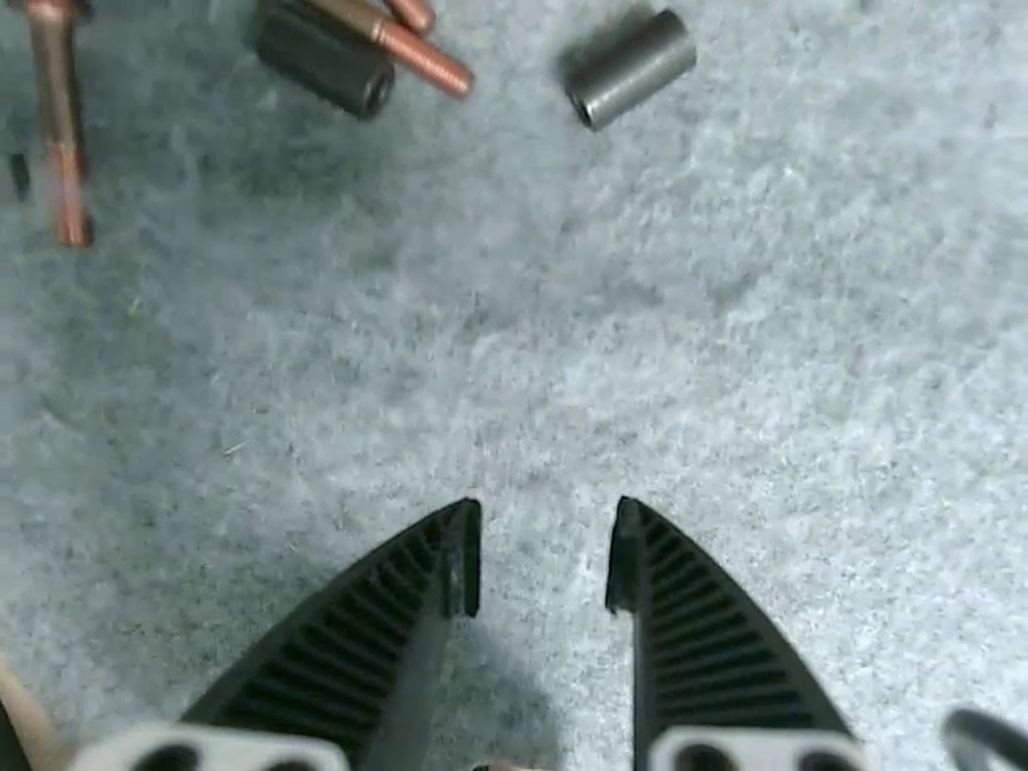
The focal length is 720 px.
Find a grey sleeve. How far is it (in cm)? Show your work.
Position in the image: (630, 68)
Edge pixels: (574, 107), (686, 27)
Size in pixels = √((686 − 574)² + (107 − 27)²) = 138 px
Real size ≈ 3.6 cm
Distance = focal length × real size ÷ size in pixels = 720 × 3.6 ÷ 138 = 18.8 cm
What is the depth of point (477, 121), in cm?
21.3
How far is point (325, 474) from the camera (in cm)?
22.5
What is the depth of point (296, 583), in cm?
23.0
